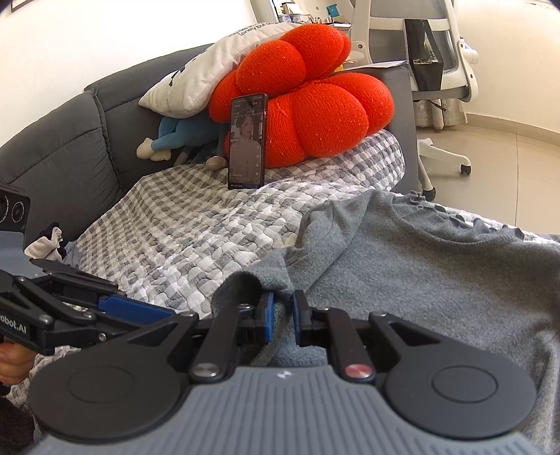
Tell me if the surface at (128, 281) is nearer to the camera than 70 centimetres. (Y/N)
Y
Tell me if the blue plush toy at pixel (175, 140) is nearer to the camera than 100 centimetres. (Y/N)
Y
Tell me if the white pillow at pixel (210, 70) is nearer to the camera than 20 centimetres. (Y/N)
N
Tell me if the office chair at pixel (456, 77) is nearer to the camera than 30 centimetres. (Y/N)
N
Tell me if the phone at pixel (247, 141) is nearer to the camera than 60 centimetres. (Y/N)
Y
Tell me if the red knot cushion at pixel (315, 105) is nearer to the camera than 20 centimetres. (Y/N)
N
